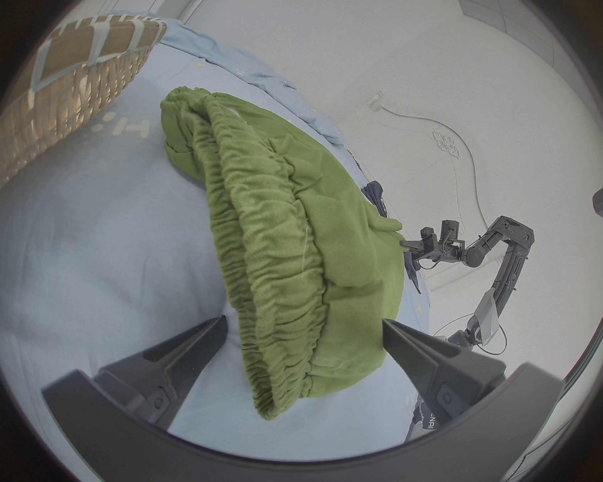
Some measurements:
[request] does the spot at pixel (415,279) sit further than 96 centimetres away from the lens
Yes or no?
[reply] No.
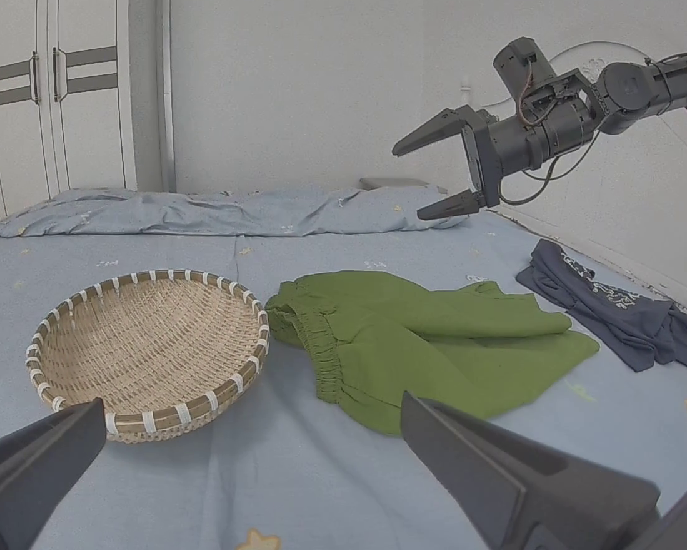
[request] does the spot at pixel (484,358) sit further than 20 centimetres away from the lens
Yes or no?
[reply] Yes.
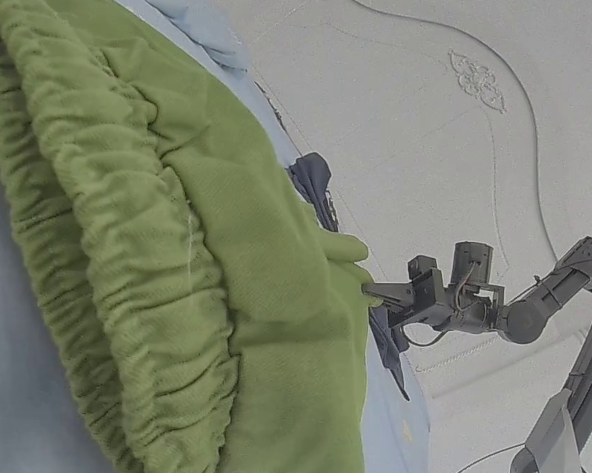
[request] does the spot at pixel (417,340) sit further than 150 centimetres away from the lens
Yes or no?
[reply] No.
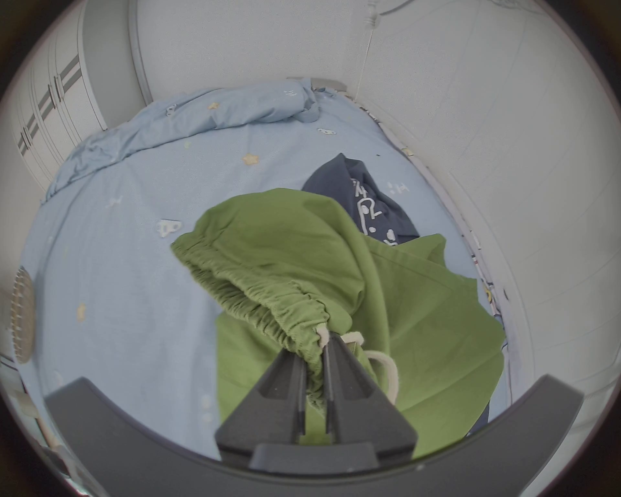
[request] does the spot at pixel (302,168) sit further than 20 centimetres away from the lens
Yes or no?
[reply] Yes.
